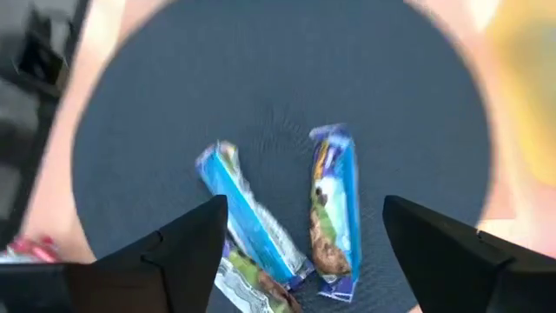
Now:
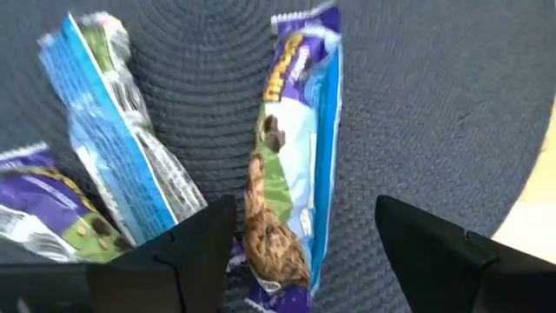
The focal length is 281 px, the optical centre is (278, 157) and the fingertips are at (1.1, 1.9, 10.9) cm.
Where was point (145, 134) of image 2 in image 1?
[255, 203]
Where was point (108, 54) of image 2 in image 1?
[233, 164]
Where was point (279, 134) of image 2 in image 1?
[324, 196]
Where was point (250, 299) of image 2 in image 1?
[319, 292]
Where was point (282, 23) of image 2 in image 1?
[316, 136]
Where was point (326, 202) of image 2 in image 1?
[357, 230]
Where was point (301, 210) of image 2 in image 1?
[342, 236]
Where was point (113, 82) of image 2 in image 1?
[237, 179]
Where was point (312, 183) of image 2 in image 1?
[346, 221]
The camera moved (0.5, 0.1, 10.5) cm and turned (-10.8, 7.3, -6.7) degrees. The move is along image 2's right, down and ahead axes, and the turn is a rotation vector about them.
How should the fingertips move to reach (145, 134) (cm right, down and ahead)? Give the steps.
In image 1: (255, 203)
Lens distortion: small
Corrected for the turn = (255, 203) rotated by (10.8, -7.3, 6.7) degrees = (217, 145)
Disparity in x = 217 - 145 = 72 px
Pixels from centre = 217 - 278 = -61 px
Depth = (focal length × move right - pixels from centre × move ahead) / disparity = (281 × 0.5 - (-61) × 10.5) / 72 = (140.5 - (-640.5)) / 72 = 781 / 72 = 10.8 cm
Right of the camera = (x - centre x) × depth / focal length = (145 - 278) × 10.8 / 281 = -5.1 cm
Down from the camera = (y - centre y) × depth / focal length = (134 - 157) × 10.8 / 281 = -0.9 cm
Offset = (right, down, depth) - fingertips = (-5.1, -0.9, 10.8) - (1.1, 1.9, 10.9) = (-6.2, -2.8, -0.1) cm
Would the fingertips close on that exact spot? no
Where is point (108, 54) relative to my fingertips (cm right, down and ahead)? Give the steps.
In image 1: (233, 164)
Lens distortion: small
Corrected for the turn = (233, 164) rotated by (10.8, -7.3, 6.7) degrees = (197, 102)
Disparity in x = 197 - 108 = 89 px
Pixels from centre = 197 - 278 = -81 px
Depth = (focal length × move right - pixels from centre × move ahead) / disparity = (281 × 0.5 - (-81) × 10.5) / 89 = (140.5 - (-850.5)) / 89 = 991 / 89 = 11.1 cm
Right of the camera = (x - centre x) × depth / focal length = (108 - 278) × 11.1 / 281 = -6.7 cm
Down from the camera = (y - centre y) × depth / focal length = (54 - 157) × 11.1 / 281 = -4.1 cm
Offset = (right, down, depth) - fingertips = (-6.7, -4.1, 11.1) - (1.1, 1.9, 10.9) = (-7.8, -6.0, 0.2) cm
Would the fingertips close on that exact spot? no
